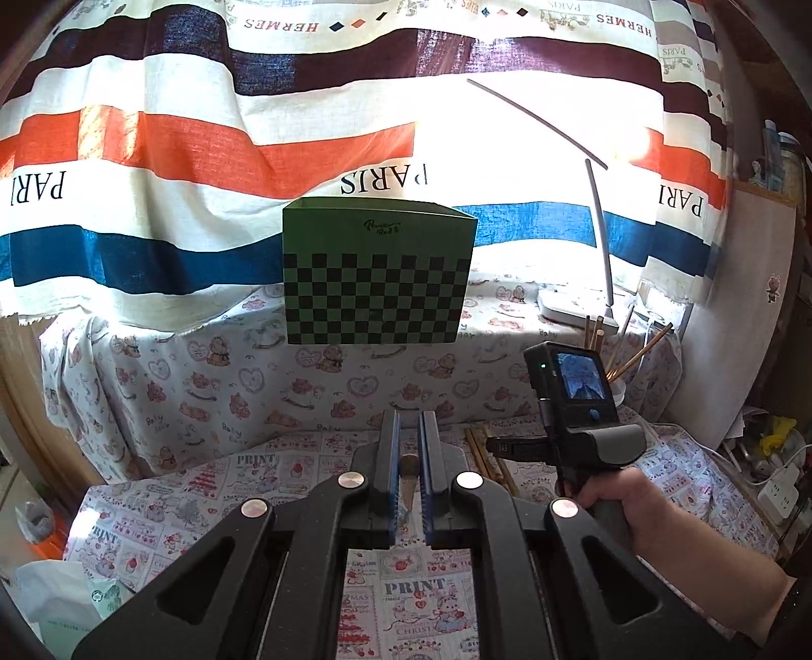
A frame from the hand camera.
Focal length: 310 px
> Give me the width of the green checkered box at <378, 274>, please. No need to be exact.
17 cm
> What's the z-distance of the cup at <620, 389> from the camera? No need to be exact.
36 cm
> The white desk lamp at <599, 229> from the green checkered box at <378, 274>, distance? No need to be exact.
32 cm
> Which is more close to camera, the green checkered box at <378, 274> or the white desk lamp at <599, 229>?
the green checkered box
